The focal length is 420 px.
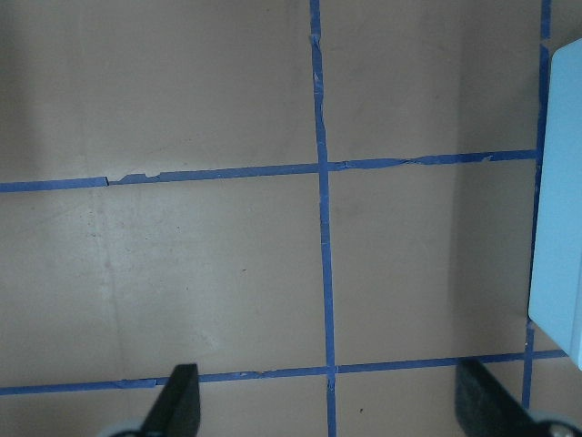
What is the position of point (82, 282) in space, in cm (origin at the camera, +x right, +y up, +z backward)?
(-23.6, -7.2, -47.4)

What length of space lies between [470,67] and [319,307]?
11.97 inches

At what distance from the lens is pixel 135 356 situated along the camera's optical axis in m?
0.493

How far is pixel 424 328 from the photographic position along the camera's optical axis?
49.4cm

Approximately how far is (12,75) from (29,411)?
1.269 feet

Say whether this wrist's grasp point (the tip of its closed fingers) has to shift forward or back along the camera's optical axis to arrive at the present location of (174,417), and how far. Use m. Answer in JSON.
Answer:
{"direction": "back", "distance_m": 0.043}

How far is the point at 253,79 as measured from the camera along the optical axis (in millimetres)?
436

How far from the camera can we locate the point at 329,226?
0.468 metres

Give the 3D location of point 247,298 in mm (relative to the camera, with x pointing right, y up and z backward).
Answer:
(-51, -91, -482)

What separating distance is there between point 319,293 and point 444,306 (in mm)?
145

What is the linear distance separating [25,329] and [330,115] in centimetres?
42.1

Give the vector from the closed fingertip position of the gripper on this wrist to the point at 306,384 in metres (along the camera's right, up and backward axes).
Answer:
(0.004, -0.140, -0.345)

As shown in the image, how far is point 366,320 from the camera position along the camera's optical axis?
0.490m

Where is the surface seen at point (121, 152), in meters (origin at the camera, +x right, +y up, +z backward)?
(-0.181, 0.070, -0.447)

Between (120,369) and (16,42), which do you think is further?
(120,369)

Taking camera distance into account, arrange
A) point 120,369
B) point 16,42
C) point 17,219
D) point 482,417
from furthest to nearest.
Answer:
point 120,369, point 17,219, point 16,42, point 482,417

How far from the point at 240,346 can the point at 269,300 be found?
66 mm

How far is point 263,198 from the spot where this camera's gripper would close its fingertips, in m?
0.313

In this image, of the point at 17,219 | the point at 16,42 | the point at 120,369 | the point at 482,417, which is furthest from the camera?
the point at 120,369

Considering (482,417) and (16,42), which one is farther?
(16,42)

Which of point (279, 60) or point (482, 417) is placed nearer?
point (482, 417)

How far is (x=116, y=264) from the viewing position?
0.471 m

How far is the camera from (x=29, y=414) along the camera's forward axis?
505 mm

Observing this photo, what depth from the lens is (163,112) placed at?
440mm

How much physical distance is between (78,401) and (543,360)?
0.558 metres

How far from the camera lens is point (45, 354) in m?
0.490

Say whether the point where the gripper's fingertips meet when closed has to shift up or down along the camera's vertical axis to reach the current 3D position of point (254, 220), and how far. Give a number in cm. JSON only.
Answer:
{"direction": "up", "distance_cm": 5.5}
